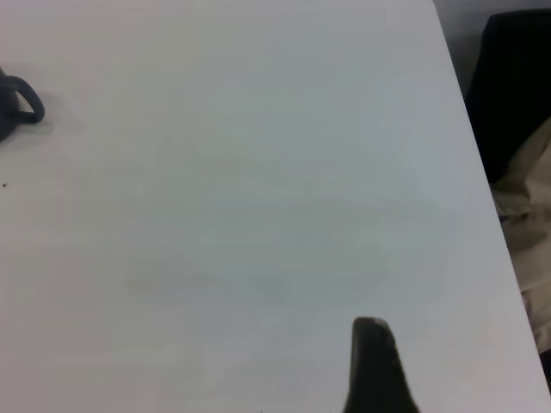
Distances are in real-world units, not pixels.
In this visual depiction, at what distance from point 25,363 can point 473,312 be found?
40.0 cm

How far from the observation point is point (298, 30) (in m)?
0.660

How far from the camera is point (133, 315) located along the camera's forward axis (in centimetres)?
47.3

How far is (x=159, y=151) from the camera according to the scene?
1.838 ft

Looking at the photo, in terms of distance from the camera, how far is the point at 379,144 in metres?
0.581

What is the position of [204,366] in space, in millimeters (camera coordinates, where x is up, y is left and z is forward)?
(-134, 57, 454)

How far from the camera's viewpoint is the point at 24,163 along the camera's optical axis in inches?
21.47

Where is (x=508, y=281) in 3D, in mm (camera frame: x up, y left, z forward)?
(-68, -228, 507)

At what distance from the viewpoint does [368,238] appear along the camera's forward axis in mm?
522

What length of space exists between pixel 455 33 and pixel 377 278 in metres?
0.479

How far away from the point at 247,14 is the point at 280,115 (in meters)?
0.167

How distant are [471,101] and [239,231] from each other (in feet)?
1.559

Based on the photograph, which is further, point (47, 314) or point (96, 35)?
point (96, 35)

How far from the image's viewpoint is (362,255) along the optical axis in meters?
0.513

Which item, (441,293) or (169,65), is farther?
(169,65)

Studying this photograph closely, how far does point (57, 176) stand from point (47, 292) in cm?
12.6

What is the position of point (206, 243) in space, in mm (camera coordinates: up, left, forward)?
(-31, 63, 511)

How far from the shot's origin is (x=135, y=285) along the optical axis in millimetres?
487

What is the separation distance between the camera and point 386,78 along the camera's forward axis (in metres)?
0.629

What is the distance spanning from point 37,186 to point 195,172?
15.8 centimetres
